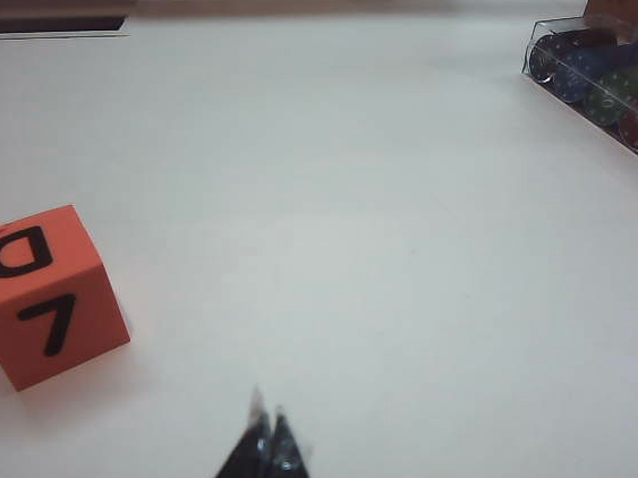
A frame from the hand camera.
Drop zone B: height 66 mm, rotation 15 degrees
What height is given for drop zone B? The height given for drop zone B is 66 mm.
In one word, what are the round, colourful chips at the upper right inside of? Case
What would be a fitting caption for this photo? A gripper reaches over a pale, mostly empty tabletop.
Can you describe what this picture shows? A white surface holds an orange-red cube with black characters on the left and a clear case of colourful chips at the upper right, with a dark gripper tip at the bottom.
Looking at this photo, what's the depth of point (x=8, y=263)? roughly 8.5 inches
